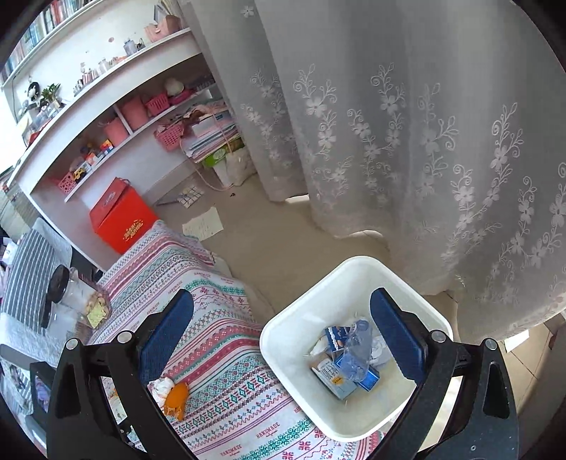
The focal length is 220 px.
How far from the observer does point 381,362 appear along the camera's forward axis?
35.4cm

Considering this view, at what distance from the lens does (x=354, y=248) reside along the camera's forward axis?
24.43 inches

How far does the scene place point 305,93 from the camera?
1.074 ft

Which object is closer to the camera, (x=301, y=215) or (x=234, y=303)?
(x=234, y=303)

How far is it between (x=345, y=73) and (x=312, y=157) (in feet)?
0.634

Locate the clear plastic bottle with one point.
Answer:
(356, 350)

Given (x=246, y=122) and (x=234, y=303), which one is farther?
(x=246, y=122)

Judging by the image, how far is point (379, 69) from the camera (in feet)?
0.858

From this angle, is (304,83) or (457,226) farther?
(304,83)

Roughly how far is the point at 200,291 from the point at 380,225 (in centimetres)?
47.6

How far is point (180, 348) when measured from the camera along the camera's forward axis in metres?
0.297

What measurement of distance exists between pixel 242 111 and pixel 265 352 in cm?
57.5

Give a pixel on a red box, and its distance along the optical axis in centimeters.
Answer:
[122, 219], 71.9 centimeters

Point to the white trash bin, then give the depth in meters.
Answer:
(301, 315), 0.316 meters

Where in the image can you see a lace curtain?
(425, 124)

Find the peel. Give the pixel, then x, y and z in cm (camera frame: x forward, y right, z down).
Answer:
[177,395], at (23.0, -16.0, 24.8)

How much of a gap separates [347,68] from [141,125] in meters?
0.923

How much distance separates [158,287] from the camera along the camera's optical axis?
0.387 meters

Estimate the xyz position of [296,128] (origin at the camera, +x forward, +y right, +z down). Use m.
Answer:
(0.411, 0.026, -0.209)

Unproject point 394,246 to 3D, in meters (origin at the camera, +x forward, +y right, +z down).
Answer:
(0.488, 0.272, 0.038)

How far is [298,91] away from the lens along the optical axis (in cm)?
32.9

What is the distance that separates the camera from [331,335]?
408mm
